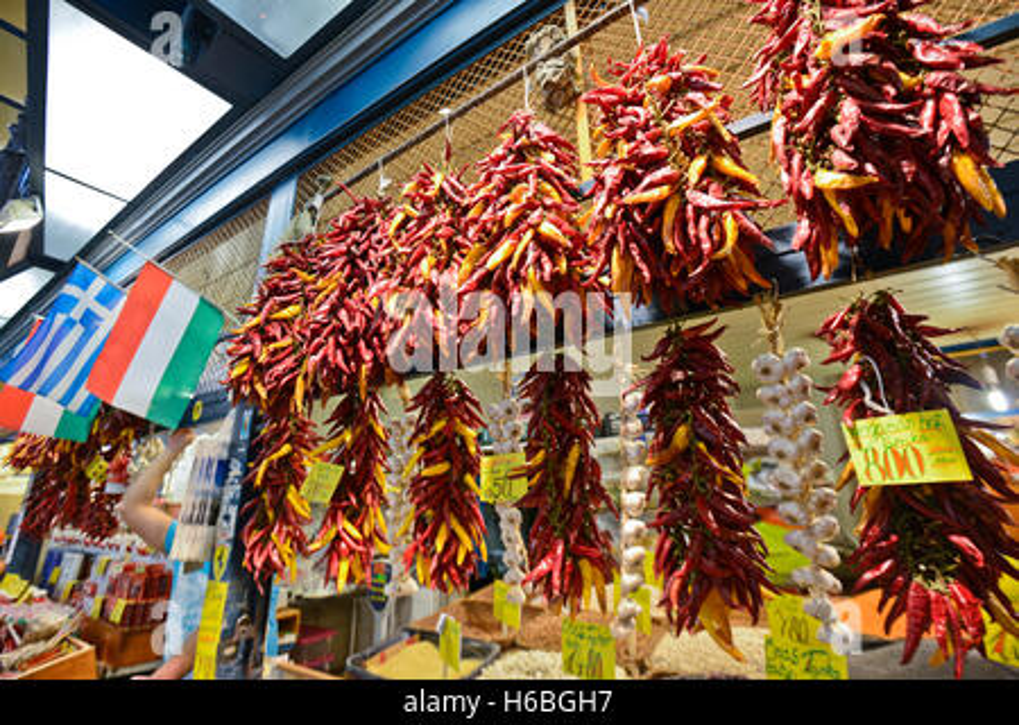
[request] How much larger is the depth of the hungarian flag at pixel (157, 350) than that of the red paprika strand at pixel (700, 488)? Use metres.
[reply] 0.585 metres
[request] Estimate the distance between the camera and the yellow price tag at pixel (906, 449). Use metres.
[reply] 0.575 metres
[request] How far away does the surface at (103, 374) sit from the point where this was shot? Use metres.
[reply] 1.242 metres
[request] From where this photo was taken, how far away is the surface at (567, 467)? Use metres.
[reply] 0.802 metres
[request] Need depth of the surface at (782, 422) from the camera. Use metres.
[reply] 0.663 metres
[request] Could you work out the distance between the yellow price tag at pixel (906, 449) and the red paprika strand at pixel (700, 488)? Use metres.
[reply] 0.228 metres
